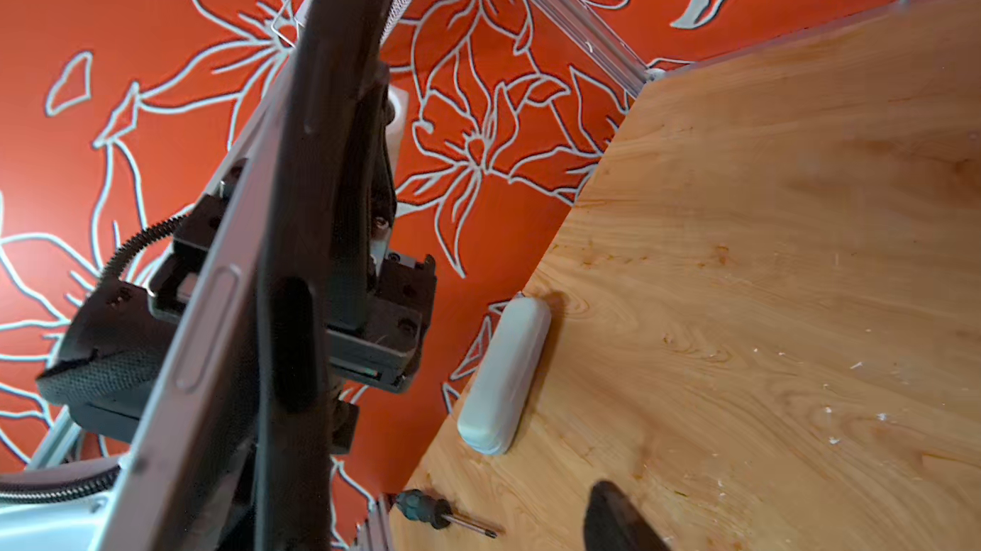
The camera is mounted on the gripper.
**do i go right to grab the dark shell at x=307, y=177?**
no

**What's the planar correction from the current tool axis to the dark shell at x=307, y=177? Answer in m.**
left 0.023 m, up 0.061 m

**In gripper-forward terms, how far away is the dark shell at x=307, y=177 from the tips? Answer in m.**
approx. 0.012 m

